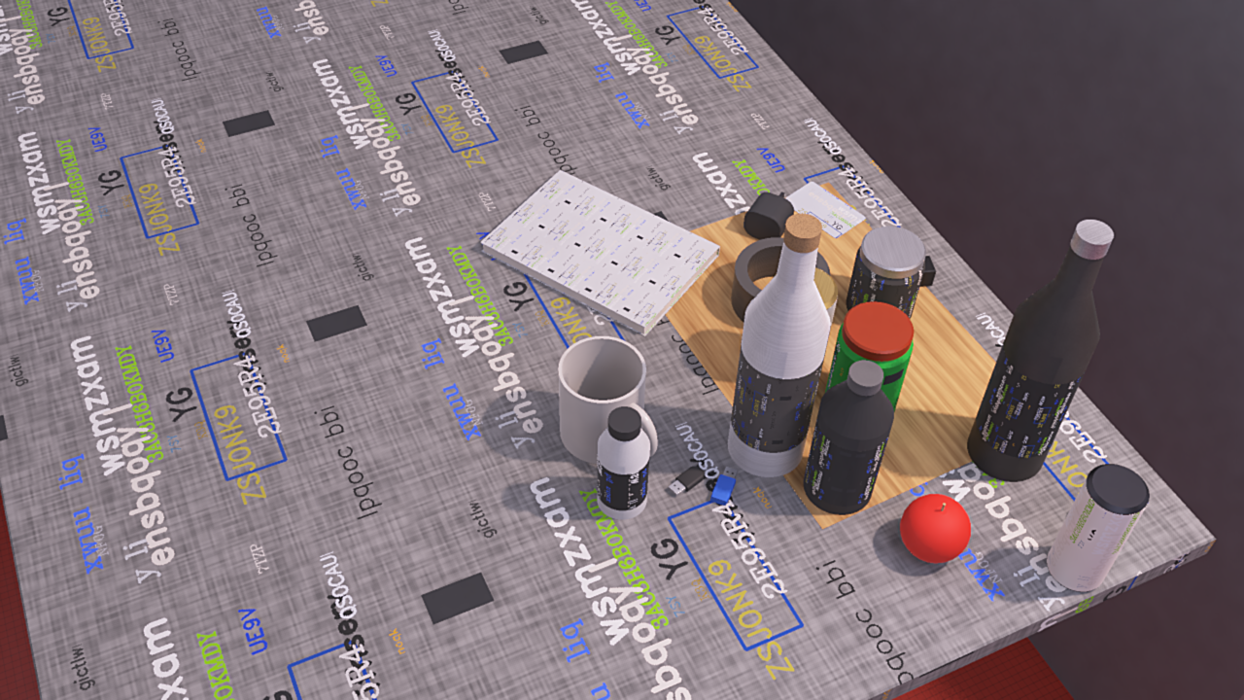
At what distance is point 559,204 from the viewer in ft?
4.88

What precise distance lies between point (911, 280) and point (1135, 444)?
647 millimetres

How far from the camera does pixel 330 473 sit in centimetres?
124.9

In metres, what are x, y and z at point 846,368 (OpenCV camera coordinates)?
(0.218, 0.018, 1.240)

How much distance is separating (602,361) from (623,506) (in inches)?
5.99

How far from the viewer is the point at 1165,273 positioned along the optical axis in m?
1.62

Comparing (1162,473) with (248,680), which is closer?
(248,680)

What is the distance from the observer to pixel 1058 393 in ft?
3.79

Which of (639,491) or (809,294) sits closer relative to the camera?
(809,294)

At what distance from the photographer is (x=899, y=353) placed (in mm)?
1214

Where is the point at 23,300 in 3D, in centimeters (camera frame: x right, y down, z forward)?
(-64.9, -5.3, 139.1)

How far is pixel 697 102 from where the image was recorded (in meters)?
1.64

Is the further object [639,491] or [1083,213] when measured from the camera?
[1083,213]

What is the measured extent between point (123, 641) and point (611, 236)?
661 mm

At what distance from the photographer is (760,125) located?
5.298ft

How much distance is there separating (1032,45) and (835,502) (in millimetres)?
826

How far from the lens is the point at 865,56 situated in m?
2.10
